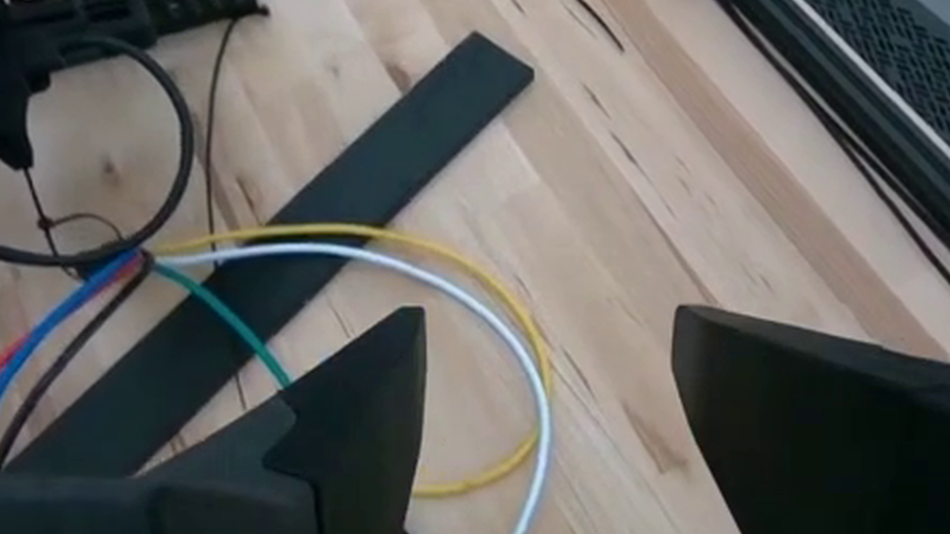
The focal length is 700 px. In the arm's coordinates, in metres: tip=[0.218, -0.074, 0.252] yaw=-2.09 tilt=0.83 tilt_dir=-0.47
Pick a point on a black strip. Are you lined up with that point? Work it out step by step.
Black strip: pixel (162, 382)
Going straight down, the gripper lands at: (532, 490)
Gap right in the image ≈ -0.195 m
Gap up in the image ≈ 0.052 m
Image right, in the arm's axes = (cos(yaw), sin(yaw)) = (cos(-2.09), sin(-2.09)) = (-0.496, -0.868)
Image up, in the arm's axes = (-sin(yaw), cos(yaw)) = (0.868, -0.496)
Move = gap right × image right + gap up × image up = -0.195 × (-0.496, -0.868) + 0.052 × (0.868, -0.496) = (0.142, 0.143) m
New position = tip + move = (0.218, -0.074) + (0.142, 0.143) = (0.360, 0.069) m
Length of the move = √(0.142² + 0.143²) = 0.202 m
Lined up (within 0.02 m)? 0.202 ≥ 0.02, so no
